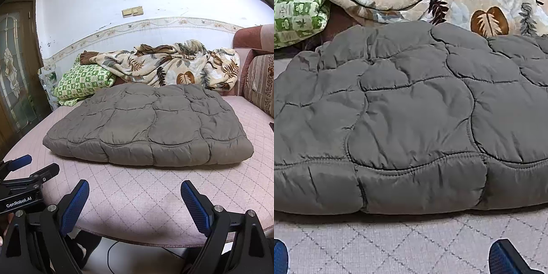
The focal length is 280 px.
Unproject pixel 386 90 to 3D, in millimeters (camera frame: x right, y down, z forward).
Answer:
(-23, -45, 266)

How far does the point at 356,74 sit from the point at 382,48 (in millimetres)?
73

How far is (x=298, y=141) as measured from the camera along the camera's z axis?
22.2 centimetres

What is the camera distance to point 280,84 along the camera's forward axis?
1.082ft

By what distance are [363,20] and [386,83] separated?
1.651 feet

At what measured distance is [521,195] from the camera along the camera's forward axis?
22.4cm

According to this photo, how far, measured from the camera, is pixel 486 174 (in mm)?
213

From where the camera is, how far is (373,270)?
0.205 metres

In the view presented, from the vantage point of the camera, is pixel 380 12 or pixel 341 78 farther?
pixel 380 12

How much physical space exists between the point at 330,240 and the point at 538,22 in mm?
796

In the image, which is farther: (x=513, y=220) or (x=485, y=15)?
(x=485, y=15)

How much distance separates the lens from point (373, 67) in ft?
1.017

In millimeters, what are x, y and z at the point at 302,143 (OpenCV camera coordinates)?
(-90, 4, 219)

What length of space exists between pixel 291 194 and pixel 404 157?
0.097 metres

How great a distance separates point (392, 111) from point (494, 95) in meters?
0.096

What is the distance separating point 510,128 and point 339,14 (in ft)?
2.118

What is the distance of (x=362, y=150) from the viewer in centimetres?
21.1

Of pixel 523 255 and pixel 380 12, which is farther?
pixel 380 12

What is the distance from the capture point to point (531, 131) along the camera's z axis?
0.729ft

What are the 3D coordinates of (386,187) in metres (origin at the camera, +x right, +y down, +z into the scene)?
(-0.019, 0.038, 0.207)

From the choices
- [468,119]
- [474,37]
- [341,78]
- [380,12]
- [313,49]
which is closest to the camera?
[468,119]

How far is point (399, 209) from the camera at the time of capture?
22.2cm

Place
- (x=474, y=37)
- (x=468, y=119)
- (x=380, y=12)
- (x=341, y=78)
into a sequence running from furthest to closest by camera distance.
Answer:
(x=380, y=12), (x=474, y=37), (x=341, y=78), (x=468, y=119)
